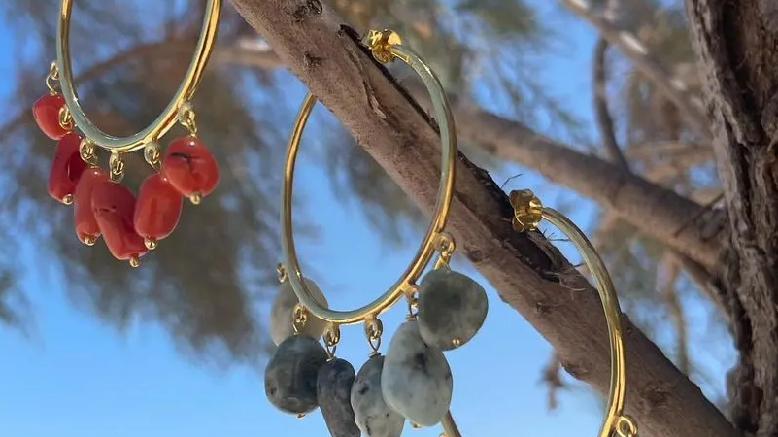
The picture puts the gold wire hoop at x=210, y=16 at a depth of 0.212 m.
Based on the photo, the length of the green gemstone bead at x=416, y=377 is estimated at 0.012 m.
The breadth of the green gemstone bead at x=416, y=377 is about 0.008 m.
